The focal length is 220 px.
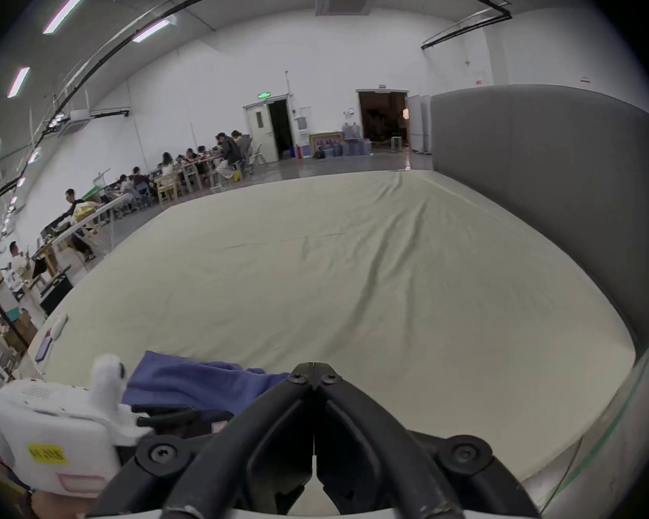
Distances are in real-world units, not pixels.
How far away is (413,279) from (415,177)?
913mm

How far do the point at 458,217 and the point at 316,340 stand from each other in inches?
24.05

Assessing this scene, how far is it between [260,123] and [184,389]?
732.7 cm

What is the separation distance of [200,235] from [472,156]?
124.3 centimetres

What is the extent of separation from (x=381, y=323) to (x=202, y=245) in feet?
2.055

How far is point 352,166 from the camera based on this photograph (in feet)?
14.744

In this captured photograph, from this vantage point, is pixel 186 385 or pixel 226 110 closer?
pixel 186 385

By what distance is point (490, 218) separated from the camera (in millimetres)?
602

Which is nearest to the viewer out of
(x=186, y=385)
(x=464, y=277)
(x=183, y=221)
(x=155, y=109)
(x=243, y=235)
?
(x=186, y=385)

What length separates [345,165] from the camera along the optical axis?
4.584 metres

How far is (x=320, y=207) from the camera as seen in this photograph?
0.800 meters

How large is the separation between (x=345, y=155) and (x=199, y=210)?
18.252 ft

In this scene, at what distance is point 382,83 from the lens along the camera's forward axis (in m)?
5.156

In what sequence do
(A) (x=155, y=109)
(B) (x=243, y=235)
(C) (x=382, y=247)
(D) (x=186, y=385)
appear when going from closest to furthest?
(D) (x=186, y=385) < (C) (x=382, y=247) < (B) (x=243, y=235) < (A) (x=155, y=109)

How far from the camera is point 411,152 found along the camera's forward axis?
19.065 ft

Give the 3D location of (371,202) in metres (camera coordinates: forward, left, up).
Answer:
(0.792, -0.179, 0.215)

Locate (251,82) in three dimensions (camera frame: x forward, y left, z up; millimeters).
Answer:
(4976, 2129, 5467)

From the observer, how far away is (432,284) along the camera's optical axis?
38.7cm

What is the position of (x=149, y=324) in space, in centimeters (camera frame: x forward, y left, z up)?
(36.4, 38.5, -14.1)

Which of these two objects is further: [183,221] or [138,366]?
[183,221]

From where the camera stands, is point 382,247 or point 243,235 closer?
point 382,247

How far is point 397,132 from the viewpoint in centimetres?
634.5

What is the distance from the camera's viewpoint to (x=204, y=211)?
1.032m
